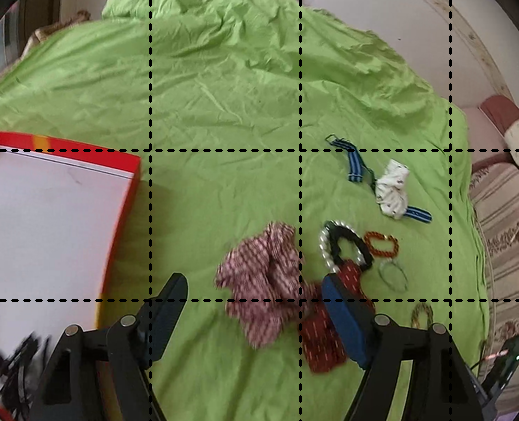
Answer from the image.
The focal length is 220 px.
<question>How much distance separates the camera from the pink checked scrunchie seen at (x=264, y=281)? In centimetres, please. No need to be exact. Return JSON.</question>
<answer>{"value_cm": 14}</answer>
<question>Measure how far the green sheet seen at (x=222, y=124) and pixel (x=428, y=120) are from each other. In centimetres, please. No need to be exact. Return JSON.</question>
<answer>{"value_cm": 52}</answer>
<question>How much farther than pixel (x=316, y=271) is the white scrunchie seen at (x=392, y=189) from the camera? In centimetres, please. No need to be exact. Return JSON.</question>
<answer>{"value_cm": 7}</answer>
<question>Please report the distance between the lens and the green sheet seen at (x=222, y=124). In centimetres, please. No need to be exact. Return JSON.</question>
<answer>{"value_cm": 24}</answer>
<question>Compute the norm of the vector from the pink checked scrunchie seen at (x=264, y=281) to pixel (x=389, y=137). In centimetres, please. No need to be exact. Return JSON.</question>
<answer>{"value_cm": 45}</answer>
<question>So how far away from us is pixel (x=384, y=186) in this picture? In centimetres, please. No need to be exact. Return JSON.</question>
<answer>{"value_cm": 27}</answer>
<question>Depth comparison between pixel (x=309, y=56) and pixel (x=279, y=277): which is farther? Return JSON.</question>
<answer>{"value": "pixel (x=309, y=56)"}</answer>
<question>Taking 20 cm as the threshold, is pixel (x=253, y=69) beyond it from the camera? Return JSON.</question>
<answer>{"value": true}</answer>
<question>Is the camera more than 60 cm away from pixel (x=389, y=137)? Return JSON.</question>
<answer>{"value": false}</answer>
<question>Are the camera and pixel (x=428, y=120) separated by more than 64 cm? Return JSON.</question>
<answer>{"value": false}</answer>
